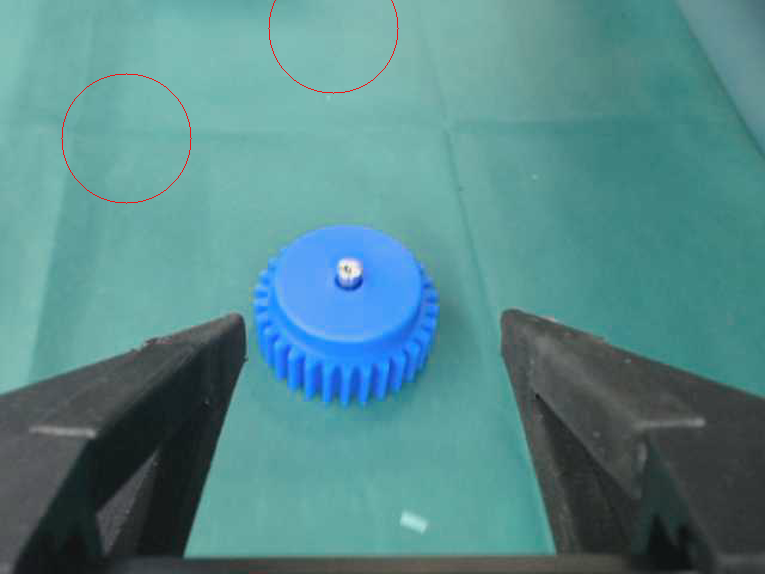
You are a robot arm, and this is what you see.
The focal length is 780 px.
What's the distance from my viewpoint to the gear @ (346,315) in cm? 35.6 centimeters
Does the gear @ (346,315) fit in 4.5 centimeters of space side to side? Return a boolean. False
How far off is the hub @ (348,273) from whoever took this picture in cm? 36.4 centimeters
